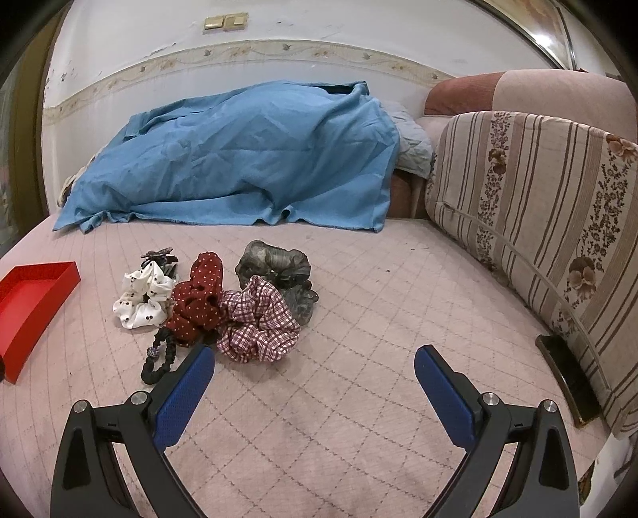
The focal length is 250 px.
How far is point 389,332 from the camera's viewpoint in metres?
0.261

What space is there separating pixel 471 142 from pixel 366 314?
461 mm

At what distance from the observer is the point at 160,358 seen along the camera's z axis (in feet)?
0.652

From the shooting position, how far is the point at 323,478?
125 mm

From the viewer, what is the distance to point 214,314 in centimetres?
20.0

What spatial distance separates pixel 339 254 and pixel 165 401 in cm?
37.1

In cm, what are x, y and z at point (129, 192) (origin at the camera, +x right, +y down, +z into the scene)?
(-48.6, -21.7, 47.7)

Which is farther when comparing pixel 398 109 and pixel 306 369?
pixel 398 109

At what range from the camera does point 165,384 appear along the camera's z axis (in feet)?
0.235

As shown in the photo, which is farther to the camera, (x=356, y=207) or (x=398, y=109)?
(x=398, y=109)

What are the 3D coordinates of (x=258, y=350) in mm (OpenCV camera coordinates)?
(-47, 63, 195)

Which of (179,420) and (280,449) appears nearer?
(179,420)

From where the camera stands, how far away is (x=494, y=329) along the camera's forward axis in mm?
263

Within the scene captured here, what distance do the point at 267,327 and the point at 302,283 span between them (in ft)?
0.293

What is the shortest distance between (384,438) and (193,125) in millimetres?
817

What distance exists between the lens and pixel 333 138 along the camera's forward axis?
1.666 ft

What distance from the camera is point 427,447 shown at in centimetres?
13.9
